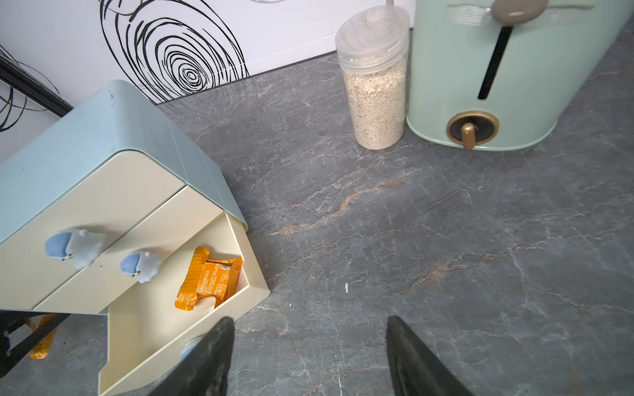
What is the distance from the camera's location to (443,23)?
6.22 inches

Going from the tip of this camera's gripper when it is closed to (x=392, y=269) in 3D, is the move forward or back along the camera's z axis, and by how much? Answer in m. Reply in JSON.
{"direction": "forward", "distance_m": 0.122}

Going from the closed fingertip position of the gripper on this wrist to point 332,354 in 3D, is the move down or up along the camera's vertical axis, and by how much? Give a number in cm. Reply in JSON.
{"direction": "down", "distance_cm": 8.3}

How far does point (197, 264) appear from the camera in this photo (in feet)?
0.910

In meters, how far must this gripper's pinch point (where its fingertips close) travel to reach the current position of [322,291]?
0.141

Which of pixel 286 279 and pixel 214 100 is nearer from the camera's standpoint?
pixel 286 279

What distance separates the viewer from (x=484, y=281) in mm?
190

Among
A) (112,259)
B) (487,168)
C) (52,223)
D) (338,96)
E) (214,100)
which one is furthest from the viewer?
(214,100)

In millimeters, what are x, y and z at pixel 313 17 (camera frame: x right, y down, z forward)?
(6, -317, 419)

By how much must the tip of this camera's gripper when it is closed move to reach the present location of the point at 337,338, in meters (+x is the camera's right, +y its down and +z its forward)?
(0.025, 0.072, 0.111)

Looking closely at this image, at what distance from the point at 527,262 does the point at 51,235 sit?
376mm

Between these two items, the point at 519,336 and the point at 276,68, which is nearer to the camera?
the point at 519,336

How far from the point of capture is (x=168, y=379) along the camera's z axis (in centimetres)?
6.2

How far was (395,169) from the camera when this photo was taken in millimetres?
265

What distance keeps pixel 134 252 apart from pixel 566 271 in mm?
373

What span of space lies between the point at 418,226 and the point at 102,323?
0.427 meters

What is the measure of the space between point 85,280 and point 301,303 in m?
0.204

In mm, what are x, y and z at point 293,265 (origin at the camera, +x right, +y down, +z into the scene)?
(-19, 73, 252)

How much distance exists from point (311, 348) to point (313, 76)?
0.387 metres

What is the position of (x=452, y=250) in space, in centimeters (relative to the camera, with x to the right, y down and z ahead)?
(13.4, 4.7, 20.8)

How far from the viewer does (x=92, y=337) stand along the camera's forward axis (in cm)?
30.0

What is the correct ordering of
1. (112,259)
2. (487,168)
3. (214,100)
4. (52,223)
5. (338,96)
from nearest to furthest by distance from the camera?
(52,223)
(112,259)
(487,168)
(338,96)
(214,100)

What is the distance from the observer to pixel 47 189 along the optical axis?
164 mm

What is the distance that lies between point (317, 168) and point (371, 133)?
0.083 m

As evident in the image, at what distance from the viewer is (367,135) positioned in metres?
0.268

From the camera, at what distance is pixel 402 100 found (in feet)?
0.774
